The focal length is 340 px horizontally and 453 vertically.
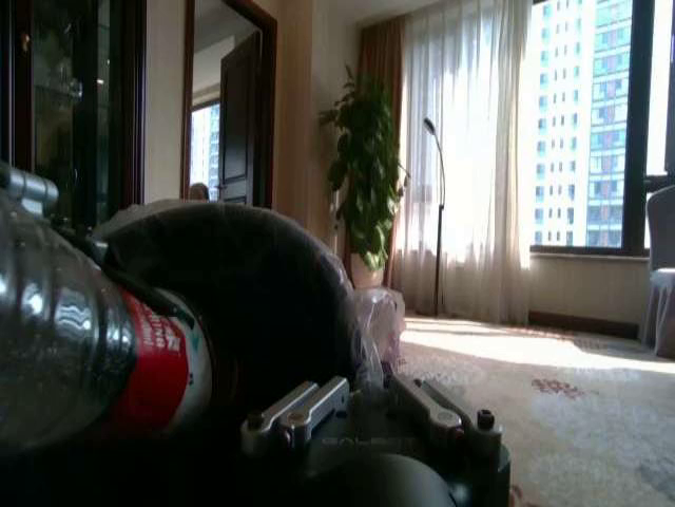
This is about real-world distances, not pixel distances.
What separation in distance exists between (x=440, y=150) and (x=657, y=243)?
1.73m

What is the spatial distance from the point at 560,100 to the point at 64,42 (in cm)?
358.7

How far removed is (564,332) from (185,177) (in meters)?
3.06

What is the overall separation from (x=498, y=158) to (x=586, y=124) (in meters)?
0.73

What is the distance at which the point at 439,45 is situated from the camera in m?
3.45

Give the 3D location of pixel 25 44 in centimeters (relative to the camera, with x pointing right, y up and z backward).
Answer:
(-148.1, 76.4, -162.9)

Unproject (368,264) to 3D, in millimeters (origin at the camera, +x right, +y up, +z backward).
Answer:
(255, -27, -3001)

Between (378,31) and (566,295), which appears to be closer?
(566,295)

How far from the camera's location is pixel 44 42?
1.69 m

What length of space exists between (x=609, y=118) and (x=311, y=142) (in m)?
2.53

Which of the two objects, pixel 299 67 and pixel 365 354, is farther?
pixel 299 67

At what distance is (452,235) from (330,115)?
1430 millimetres

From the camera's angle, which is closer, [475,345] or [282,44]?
[475,345]

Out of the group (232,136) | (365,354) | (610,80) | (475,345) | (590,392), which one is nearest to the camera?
(365,354)

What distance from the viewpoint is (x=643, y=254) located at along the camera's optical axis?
265.8 centimetres

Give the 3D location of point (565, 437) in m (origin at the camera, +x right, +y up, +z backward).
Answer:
(0.745, -0.436, -1.120)

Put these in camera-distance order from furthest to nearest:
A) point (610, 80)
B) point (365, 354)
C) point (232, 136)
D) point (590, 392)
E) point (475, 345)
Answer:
point (232, 136) > point (610, 80) > point (475, 345) > point (590, 392) > point (365, 354)

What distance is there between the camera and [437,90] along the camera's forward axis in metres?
3.45

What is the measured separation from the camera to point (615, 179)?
281.2 centimetres

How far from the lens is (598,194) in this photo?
9.437 ft

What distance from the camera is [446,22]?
341.5 centimetres

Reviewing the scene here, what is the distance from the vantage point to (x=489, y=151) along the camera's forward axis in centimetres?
315.3

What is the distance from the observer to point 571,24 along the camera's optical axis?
297.5 centimetres
